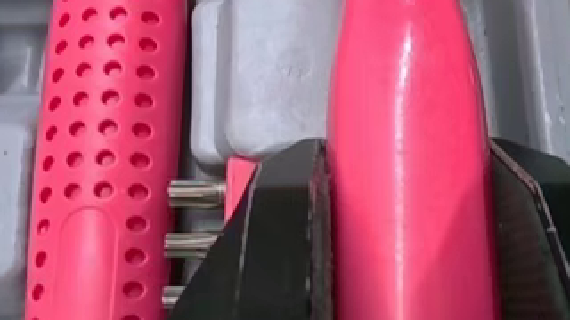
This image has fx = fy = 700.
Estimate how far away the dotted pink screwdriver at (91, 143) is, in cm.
10.0
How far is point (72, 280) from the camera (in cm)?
9.2
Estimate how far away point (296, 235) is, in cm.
7.0
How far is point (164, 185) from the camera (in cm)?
10.2
